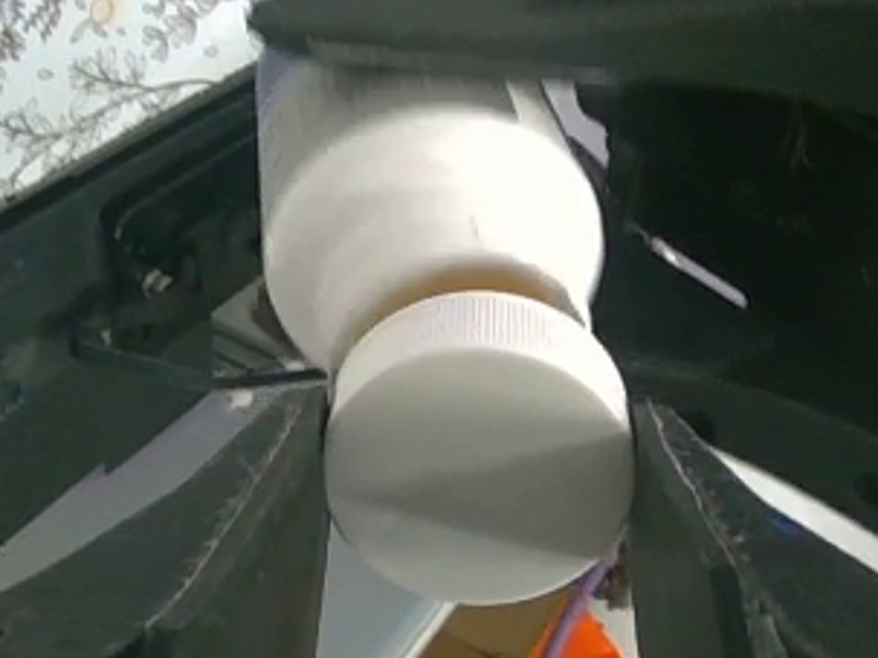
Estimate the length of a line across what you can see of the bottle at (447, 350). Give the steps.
Physical size ≈ 7.3 cm
Opposite edges: (409, 74), (482, 600)
Apparent size = sqrt((482 - 409)^2 + (600 - 74)^2) = 531 px
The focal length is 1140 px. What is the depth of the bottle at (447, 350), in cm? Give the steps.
Depth = focal length * physical size / apparent size = 1140 * 7.3 / 531 = 15.7 cm
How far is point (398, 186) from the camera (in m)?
0.149
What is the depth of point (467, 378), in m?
0.132
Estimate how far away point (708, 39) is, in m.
0.162
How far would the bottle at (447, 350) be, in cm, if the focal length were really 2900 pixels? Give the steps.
Depth = focal length * physical size / apparent size = 2900 * 7.3 / 531 = 39.9 cm
